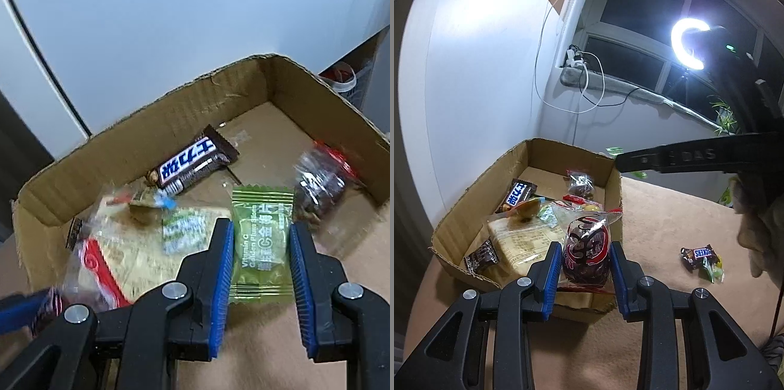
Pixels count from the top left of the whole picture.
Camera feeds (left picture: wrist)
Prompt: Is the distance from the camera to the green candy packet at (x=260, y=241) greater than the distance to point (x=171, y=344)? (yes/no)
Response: Yes

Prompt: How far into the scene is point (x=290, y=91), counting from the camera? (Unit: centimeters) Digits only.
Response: 26.1

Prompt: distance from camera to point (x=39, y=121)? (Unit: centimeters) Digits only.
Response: 24.5

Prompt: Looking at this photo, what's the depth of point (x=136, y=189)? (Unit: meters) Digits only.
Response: 0.280

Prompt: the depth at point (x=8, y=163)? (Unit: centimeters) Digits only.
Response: 38.7

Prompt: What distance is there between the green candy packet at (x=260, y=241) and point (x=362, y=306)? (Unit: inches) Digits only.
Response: 2.3

